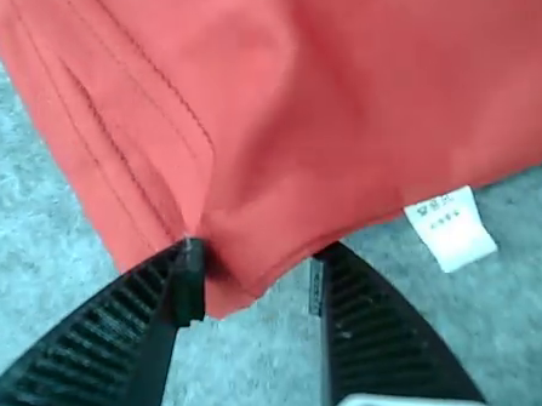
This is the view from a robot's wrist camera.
Prompt: I'd like to know the width of the white label at pixel <450, 226>. Report lengths in m.
Response: roughly 0.015 m

Prompt: What's the distance to the white label at pixel <450, 226> from the camera position, in m?
Response: roughly 0.140 m

